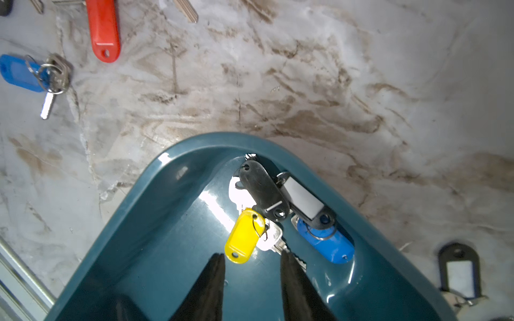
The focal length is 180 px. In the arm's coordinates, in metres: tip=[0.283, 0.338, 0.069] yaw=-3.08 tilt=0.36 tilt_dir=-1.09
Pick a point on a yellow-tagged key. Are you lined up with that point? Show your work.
Yellow-tagged key: pixel (249, 228)
Going straight down, the gripper lands at: (262, 224)
Gap right in the image ≈ -0.010 m
Gap up in the image ≈ -0.003 m
Image right, in the arm's axes = (cos(yaw), sin(yaw)) = (cos(-3.08), sin(-3.08)) = (-0.998, -0.062)
Image up, in the arm's axes = (-sin(yaw), cos(yaw)) = (0.062, -0.998)
Move = gap right × image right + gap up × image up = -0.010 × (-0.998, -0.062) + (-0.003) × (0.062, -0.998) = (0.010, 0.004) m
Target = tip + move = (0.283, 0.338) + (0.010, 0.004) = (0.293, 0.342) m
Length of the move = √(0.010² + 0.004²) = 0.011 m
Lined up (within 0.02 m)? 0.011 < 0.02, so yes
